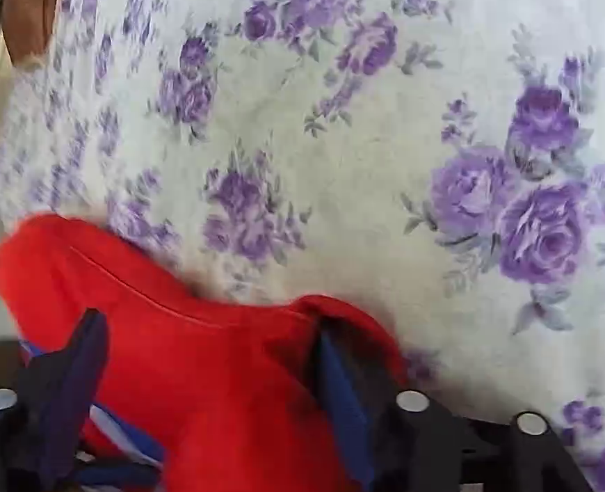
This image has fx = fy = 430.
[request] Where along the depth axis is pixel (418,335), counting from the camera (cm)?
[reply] 11.3
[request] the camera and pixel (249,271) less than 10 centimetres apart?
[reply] No.
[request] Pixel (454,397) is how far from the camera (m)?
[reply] 0.103
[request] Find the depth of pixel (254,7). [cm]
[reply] 16.5
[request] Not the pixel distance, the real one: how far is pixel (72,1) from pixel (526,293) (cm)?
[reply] 56.6
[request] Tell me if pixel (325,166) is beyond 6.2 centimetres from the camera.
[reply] Yes.
